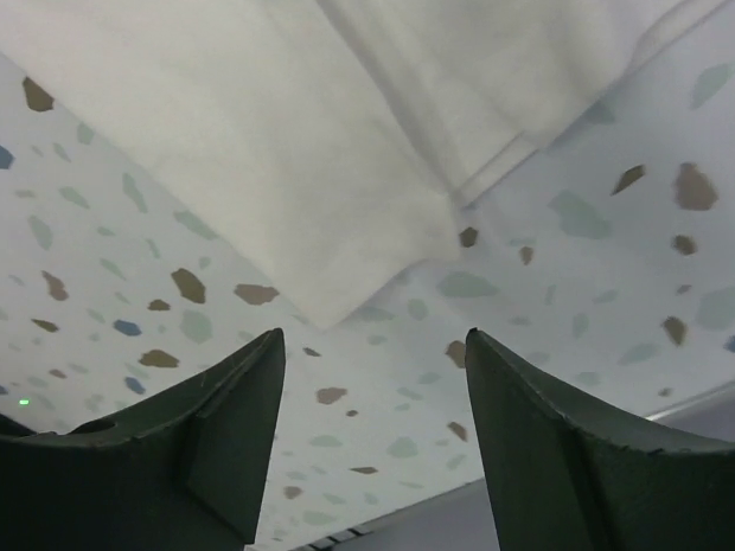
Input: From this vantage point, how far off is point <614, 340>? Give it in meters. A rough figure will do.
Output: The depth is 0.20 meters.
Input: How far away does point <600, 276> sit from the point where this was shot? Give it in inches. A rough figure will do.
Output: The depth is 7 inches.
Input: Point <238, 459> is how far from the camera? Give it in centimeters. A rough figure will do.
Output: 10 centimeters or so.
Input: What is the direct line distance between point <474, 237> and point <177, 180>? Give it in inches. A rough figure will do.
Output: Somewhere around 5 inches.
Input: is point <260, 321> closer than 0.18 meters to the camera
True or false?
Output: False.
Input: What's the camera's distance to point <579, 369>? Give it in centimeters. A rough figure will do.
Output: About 21 centimeters from the camera.
